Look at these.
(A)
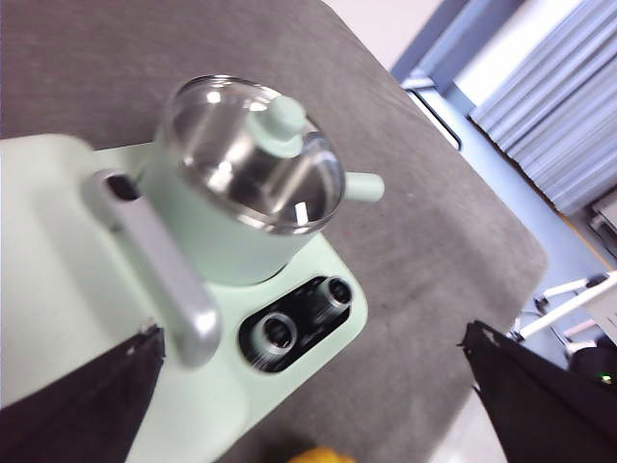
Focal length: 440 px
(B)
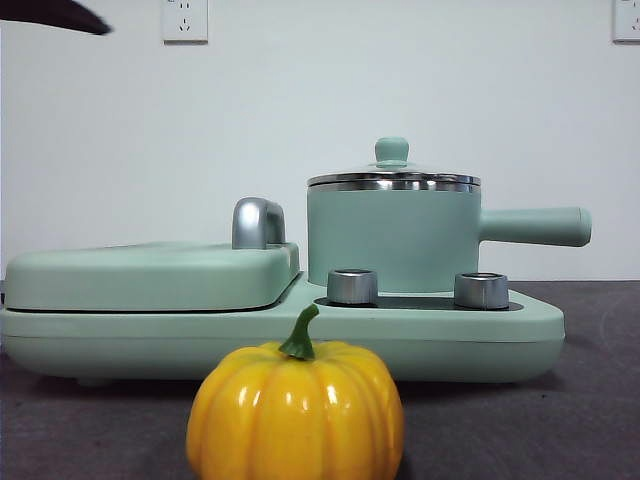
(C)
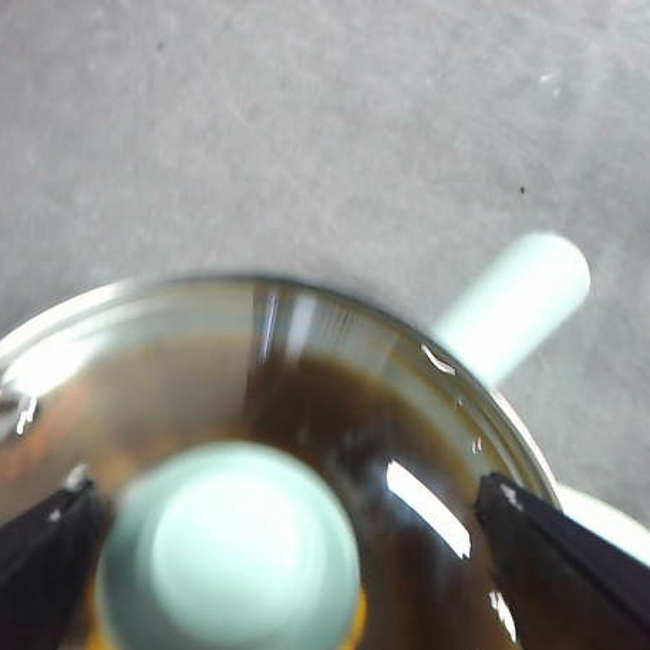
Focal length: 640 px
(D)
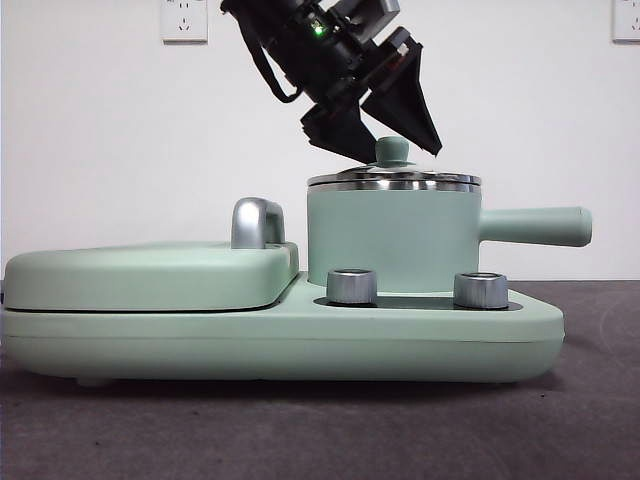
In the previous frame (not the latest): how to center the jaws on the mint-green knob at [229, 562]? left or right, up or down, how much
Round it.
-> Left 1 centimetre, then down 0 centimetres.
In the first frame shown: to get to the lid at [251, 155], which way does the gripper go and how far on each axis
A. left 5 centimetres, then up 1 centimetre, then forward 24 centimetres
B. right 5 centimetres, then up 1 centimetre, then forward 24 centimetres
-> A
